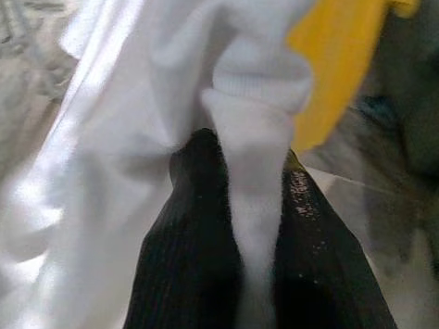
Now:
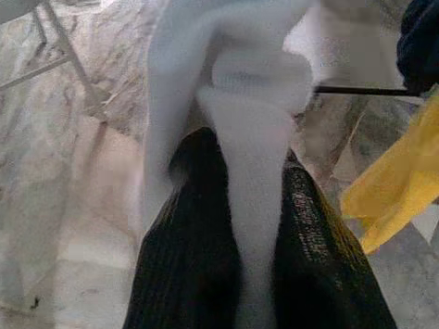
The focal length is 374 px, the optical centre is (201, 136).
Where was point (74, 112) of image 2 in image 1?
[29, 91]
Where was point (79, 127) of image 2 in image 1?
[31, 102]
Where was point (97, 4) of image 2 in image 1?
[62, 10]
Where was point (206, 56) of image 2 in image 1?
moved
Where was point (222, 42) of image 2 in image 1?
moved
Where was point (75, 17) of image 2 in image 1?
[40, 19]
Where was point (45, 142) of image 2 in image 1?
out of view
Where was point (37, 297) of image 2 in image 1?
out of view
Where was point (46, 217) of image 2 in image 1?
out of view
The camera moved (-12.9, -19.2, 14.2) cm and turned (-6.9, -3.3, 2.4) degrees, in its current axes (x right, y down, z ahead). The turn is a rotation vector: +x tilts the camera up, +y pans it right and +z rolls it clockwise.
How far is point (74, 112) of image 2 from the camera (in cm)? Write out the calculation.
In image 1: (29, 91)
Lens distortion: small
With the camera's turn undone = (29, 91) rotated by (6.9, 3.3, -2.4) degrees = (49, 53)
Disparity in y = 53 - 112 = -59 px
Pixels from centre = 53 - 136 = -83 px
Depth = (focal length * move down - pixels from centre * move ahead) / disparity = (374 * (-19.2) - (-83) * 14.2) / (-59) = (-7180.8 - (-1178.6)) / (-59) = -6002.2 / (-59) = 101.7 cm
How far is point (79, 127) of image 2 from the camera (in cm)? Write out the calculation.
In image 1: (31, 102)
Lens distortion: small
With the camera's turn undone = (31, 102) rotated by (6.9, 3.3, -2.4) degrees = (52, 64)
Disparity in y = 64 - 127 = -63 px
Pixels from centre = 64 - 136 = -72 px
Depth = (focal length * move down - pixels from centre * move ahead) / disparity = (374 * (-19.2) - (-72) * 14.2) / (-63) = (-7180.8 - (-1022.4)) / (-63) = -6158.4 / (-63) = 97.8 cm
